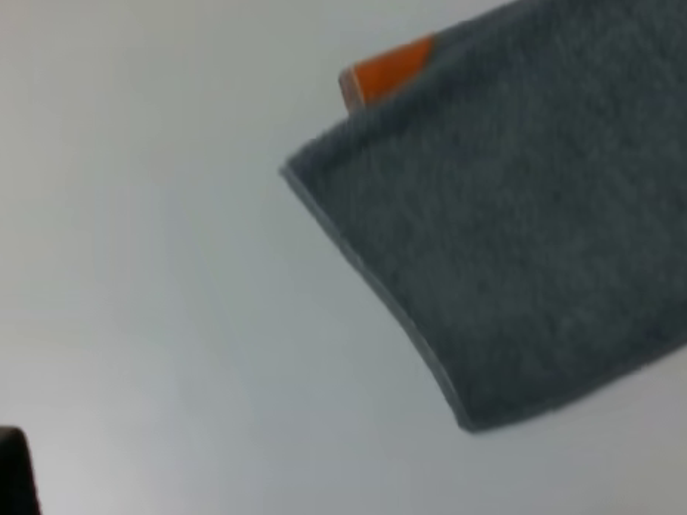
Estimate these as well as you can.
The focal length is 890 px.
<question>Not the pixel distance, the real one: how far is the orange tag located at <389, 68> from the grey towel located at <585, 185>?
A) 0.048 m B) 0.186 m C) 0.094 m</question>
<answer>C)</answer>
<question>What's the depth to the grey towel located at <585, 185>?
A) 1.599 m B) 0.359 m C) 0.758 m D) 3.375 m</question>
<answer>B)</answer>
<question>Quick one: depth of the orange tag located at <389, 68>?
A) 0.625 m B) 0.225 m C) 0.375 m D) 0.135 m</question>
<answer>C)</answer>
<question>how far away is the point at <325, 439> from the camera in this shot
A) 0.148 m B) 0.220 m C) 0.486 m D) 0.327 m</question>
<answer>D)</answer>
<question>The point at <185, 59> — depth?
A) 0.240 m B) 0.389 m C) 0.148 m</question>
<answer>B)</answer>
